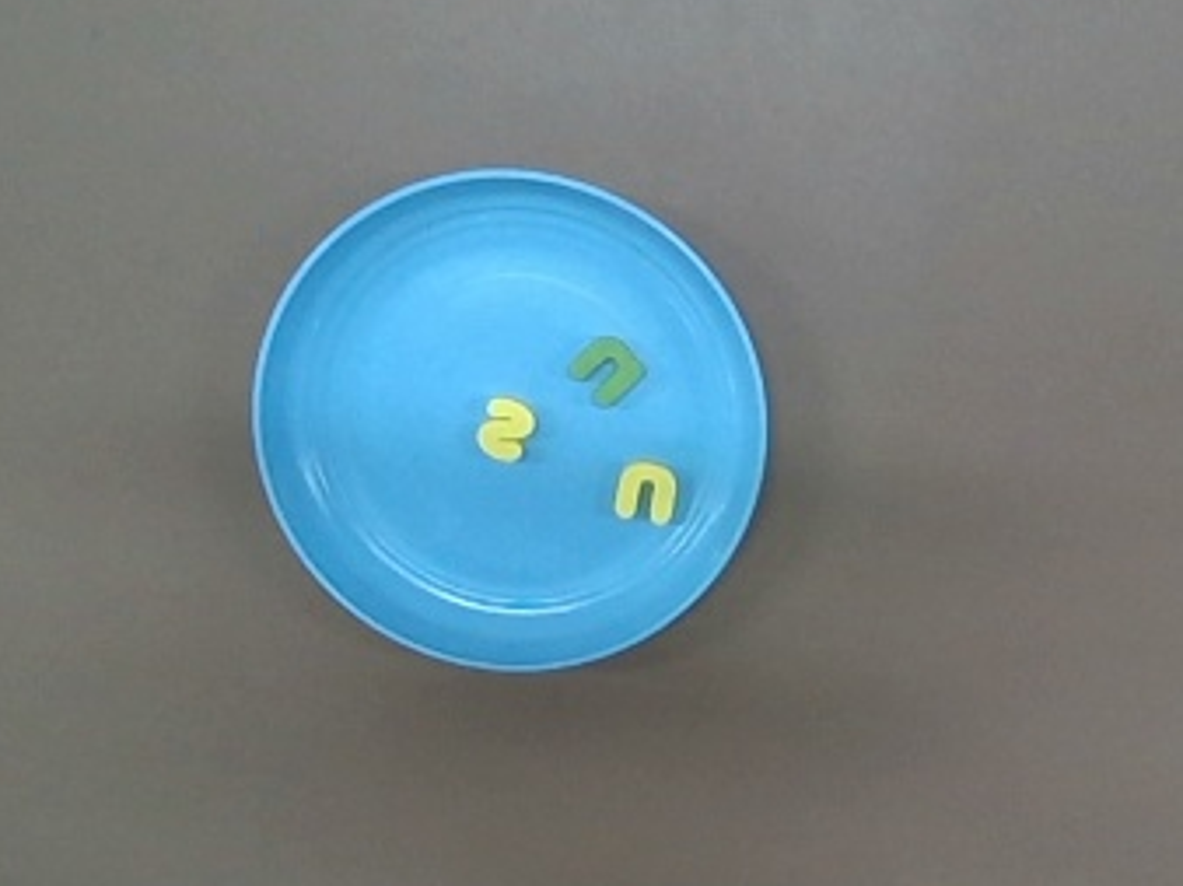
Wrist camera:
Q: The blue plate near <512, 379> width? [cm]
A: 19.8 centimeters
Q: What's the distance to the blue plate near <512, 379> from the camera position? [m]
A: 0.543 meters
